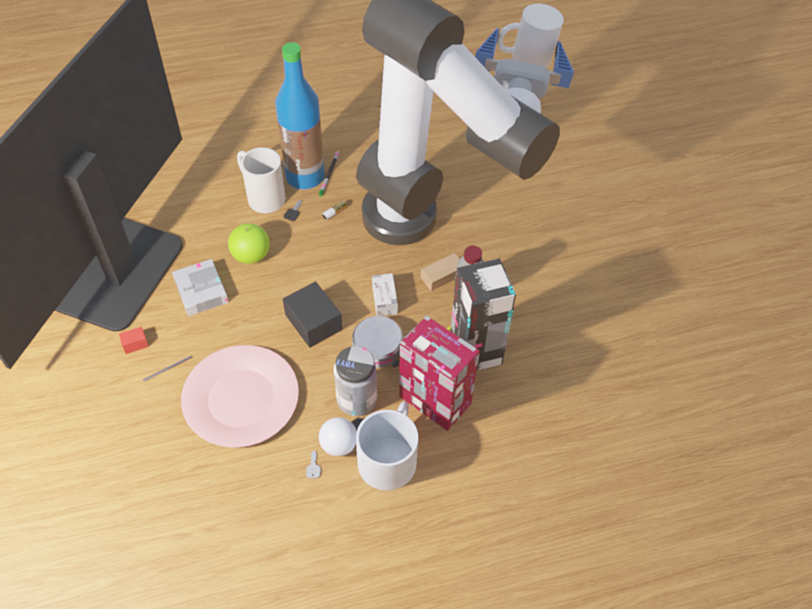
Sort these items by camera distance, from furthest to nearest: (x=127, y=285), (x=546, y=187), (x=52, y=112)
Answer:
(x=546, y=187), (x=127, y=285), (x=52, y=112)

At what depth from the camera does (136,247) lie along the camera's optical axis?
1622 millimetres

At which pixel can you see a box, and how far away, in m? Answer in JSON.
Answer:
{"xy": [437, 372], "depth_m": 1.319}

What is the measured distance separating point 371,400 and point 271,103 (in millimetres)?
742

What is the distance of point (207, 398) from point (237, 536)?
23.7cm

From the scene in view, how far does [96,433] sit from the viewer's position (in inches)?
55.96

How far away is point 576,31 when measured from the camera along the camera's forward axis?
78.73 inches

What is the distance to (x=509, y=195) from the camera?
1.720 meters

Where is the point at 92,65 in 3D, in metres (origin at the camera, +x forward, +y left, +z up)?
(1.347, 0.465, 0.354)

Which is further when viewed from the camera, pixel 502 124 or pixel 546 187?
pixel 546 187

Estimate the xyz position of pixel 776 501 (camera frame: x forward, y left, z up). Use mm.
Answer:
(1374, -560, -298)

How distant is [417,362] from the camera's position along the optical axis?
134.0cm

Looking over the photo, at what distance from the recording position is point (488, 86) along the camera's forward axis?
4.602ft

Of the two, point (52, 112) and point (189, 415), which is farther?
point (189, 415)

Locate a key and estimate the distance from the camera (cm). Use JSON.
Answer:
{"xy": [293, 212], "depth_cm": 168.3}

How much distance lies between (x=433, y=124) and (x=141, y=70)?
59.8cm

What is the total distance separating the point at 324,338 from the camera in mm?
1523

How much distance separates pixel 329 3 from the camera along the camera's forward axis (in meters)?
2.042

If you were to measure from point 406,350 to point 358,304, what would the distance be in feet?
0.841
